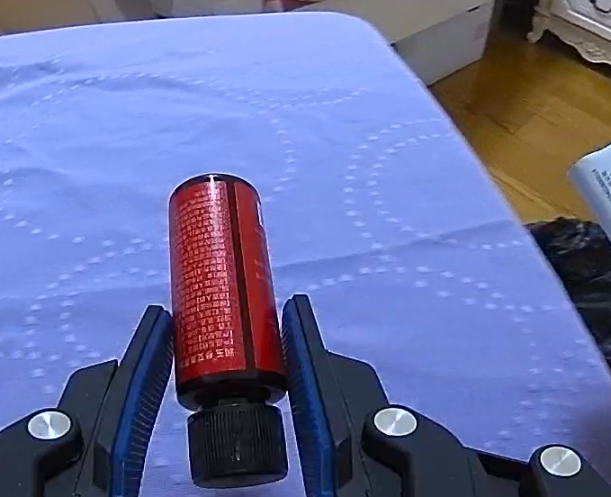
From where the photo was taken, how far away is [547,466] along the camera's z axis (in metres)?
0.07

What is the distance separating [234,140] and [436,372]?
6.30 inches

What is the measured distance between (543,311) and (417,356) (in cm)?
6.3

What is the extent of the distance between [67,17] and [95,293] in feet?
3.46

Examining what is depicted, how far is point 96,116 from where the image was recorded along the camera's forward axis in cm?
29.2

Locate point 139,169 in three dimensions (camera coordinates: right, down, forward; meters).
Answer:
(-0.082, -0.039, 0.263)

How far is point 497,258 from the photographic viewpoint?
0.782 feet

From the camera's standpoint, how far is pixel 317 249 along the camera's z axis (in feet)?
0.77

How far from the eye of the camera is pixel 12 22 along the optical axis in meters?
1.30

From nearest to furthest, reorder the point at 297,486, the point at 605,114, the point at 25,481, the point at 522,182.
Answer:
the point at 25,481, the point at 297,486, the point at 522,182, the point at 605,114

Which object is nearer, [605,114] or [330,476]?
[330,476]

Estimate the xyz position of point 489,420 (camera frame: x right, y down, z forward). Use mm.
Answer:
(67, 61, 183)

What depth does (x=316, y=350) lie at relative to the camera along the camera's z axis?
0.10 m

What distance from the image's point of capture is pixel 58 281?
210 millimetres

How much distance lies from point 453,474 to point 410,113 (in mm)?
269

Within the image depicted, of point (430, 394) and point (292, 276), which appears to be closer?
point (430, 394)

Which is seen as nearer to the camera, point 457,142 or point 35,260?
point 35,260

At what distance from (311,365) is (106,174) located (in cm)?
19.8

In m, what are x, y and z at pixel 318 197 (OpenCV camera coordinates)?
(0.006, -0.024, 0.258)

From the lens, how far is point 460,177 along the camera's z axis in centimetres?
27.6

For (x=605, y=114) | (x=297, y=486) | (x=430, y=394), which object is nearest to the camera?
(x=297, y=486)

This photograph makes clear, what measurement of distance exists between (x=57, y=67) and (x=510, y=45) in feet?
6.24

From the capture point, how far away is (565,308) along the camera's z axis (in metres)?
0.22
